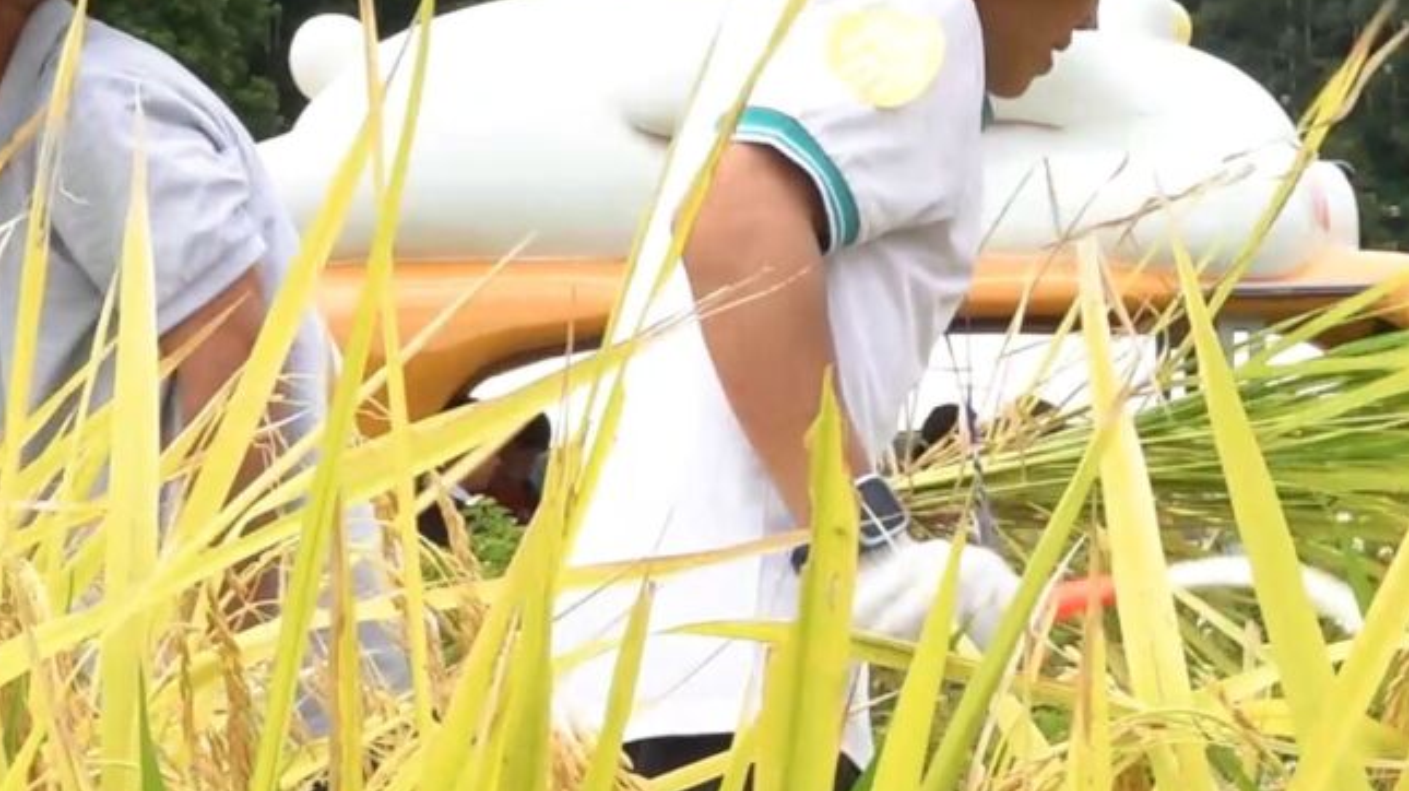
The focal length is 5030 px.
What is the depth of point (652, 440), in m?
3.421
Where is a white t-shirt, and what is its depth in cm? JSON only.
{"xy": [881, 311], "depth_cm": 347.2}
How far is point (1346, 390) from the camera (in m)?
3.972
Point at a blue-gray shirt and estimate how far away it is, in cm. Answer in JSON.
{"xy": [95, 213], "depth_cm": 370.5}
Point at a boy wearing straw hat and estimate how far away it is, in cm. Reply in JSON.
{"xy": [855, 219], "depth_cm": 330.6}
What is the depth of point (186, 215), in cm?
367.1
